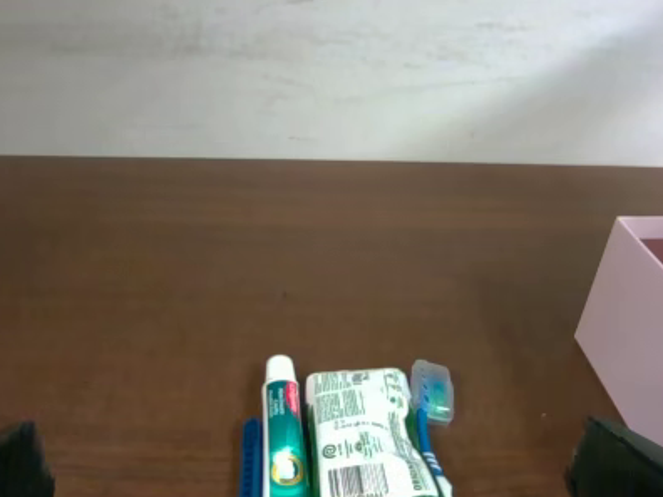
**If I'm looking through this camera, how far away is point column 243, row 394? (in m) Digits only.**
0.323

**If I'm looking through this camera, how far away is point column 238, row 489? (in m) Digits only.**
0.269

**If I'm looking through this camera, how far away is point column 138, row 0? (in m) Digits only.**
0.537

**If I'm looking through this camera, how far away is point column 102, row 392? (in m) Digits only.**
0.321

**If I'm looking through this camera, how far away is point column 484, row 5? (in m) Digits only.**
0.539

